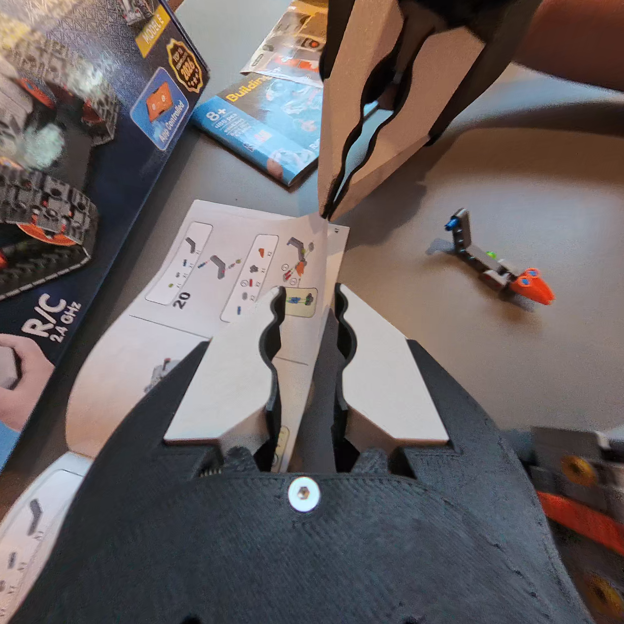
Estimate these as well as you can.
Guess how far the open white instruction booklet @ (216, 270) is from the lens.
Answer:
Depth: 7.3 inches.
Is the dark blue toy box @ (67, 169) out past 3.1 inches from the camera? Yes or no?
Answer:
yes
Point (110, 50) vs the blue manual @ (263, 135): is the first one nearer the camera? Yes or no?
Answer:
yes
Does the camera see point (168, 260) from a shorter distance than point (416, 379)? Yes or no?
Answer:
no
